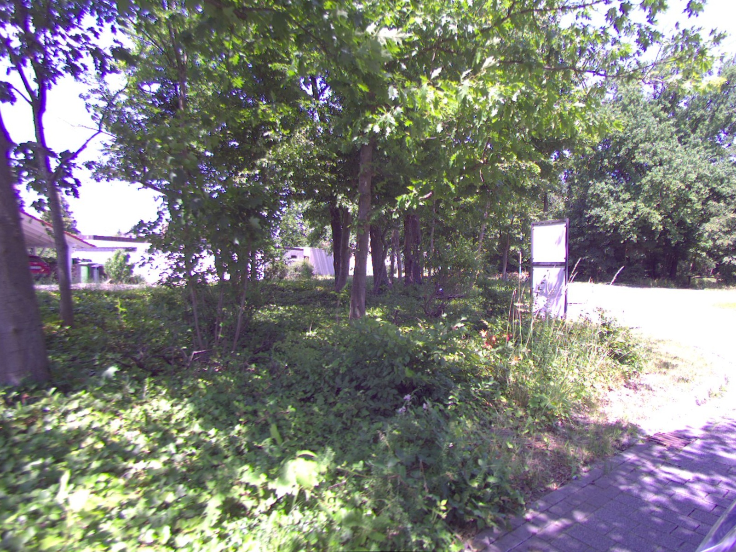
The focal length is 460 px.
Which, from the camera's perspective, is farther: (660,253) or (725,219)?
(660,253)

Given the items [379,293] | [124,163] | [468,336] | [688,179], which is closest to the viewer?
[468,336]

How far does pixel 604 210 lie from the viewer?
36593 millimetres

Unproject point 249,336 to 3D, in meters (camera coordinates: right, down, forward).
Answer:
(-1.83, 0.89, 7.13)

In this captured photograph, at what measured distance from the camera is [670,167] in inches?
1247

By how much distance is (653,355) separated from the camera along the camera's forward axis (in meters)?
7.03

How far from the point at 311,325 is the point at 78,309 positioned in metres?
4.41

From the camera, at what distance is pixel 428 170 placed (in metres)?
8.21

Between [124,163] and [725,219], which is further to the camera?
[725,219]

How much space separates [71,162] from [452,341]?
24.8 ft

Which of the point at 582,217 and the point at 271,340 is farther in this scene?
the point at 582,217

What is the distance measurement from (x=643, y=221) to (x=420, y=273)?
101 ft

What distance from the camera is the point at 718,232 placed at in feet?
102

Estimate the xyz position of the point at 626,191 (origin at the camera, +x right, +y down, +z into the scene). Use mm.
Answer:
(20561, -6448, 35432)

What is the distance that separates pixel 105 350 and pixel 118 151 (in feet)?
24.8

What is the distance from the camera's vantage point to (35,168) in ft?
24.9

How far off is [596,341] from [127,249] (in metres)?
5.77

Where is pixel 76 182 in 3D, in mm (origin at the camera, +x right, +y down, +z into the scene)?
(-5379, -1672, 8676)

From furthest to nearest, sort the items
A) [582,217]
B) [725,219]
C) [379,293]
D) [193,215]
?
[582,217], [725,219], [379,293], [193,215]

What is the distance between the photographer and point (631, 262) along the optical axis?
4049cm

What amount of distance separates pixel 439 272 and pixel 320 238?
43.6 ft

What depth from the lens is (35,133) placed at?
718 centimetres

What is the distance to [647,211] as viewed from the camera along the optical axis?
3217cm
